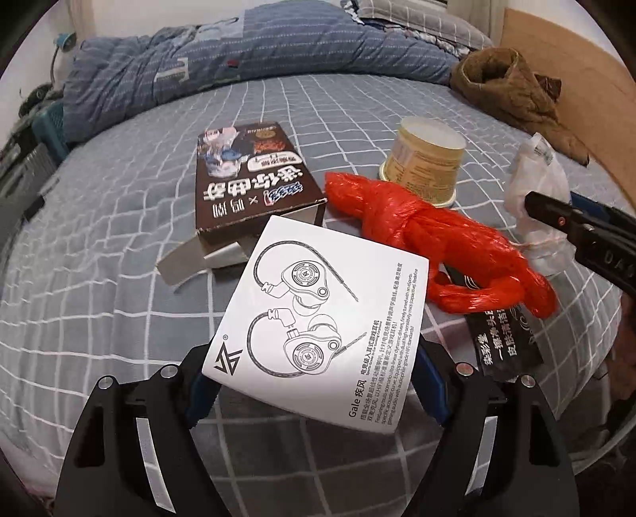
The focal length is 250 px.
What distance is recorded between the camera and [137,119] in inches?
20.37

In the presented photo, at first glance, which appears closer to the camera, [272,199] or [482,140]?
[272,199]

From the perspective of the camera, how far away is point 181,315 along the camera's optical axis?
0.149m

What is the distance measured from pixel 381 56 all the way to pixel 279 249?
842 mm

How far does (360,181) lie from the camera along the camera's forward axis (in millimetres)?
191

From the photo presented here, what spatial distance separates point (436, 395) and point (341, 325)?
4.1cm

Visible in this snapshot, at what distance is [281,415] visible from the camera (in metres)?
0.117

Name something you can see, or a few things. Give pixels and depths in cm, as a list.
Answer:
- red bag [437, 235]: 12.4 cm
- bed [119, 223]: 21.4 cm
- white box [322, 330]: 7.9 cm

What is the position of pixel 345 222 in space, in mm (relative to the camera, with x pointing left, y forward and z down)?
(-25, 205, -33)

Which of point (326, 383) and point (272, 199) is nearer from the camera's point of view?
point (326, 383)

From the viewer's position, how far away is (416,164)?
0.600 ft

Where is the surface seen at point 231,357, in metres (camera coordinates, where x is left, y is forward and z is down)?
(0.028, 0.074, 0.032)

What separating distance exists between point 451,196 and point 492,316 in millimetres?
127

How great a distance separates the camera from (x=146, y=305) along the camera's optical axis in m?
0.150

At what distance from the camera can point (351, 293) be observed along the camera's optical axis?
0.084 m

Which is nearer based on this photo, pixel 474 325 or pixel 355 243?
pixel 355 243

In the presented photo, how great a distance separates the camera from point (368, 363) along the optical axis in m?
0.073

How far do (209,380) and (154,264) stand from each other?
0.475 ft
